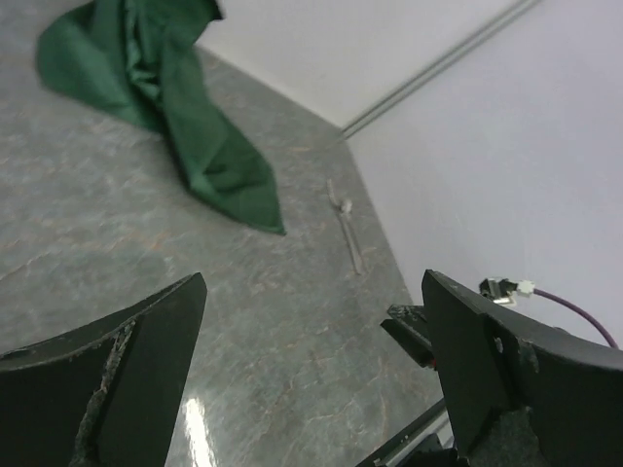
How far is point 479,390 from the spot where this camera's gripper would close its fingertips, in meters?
0.071

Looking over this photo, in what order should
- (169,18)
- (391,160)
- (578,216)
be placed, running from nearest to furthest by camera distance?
(169,18), (578,216), (391,160)

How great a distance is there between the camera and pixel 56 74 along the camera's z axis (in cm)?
40.3

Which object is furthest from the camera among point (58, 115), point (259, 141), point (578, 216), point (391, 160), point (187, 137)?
point (391, 160)

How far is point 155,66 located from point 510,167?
27.93 inches

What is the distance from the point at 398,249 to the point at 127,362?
877mm

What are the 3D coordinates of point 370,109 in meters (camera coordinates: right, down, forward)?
(0.142, -0.335, 1.013)

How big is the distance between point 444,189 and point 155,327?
87.3cm

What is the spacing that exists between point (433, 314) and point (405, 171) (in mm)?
860

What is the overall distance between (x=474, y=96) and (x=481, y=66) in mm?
70

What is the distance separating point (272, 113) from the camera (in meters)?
0.757

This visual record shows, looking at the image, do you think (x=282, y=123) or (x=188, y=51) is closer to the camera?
(x=188, y=51)

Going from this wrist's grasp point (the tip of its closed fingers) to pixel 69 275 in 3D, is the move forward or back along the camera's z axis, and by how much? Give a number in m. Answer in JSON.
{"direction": "forward", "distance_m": 0.175}

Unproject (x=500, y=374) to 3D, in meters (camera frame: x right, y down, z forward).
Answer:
(0.042, 0.032, 0.087)

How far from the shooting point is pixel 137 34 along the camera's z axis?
51.4cm

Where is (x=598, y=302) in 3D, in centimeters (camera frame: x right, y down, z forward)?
(52.6, 12.5, 70.5)

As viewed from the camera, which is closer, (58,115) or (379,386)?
(58,115)

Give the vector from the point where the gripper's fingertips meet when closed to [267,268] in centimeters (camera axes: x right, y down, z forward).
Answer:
(-6.7, 2.7, 38.1)

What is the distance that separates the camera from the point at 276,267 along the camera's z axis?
549 millimetres

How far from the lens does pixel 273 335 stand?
47.9 centimetres

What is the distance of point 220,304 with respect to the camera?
0.437 m

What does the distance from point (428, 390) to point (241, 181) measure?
1.737ft

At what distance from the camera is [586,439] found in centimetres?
6.1

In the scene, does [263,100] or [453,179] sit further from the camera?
[453,179]

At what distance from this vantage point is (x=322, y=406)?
0.488 metres

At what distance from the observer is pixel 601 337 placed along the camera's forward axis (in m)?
0.695

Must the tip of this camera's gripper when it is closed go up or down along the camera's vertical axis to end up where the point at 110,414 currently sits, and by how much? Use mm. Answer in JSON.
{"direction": "down", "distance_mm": 21}
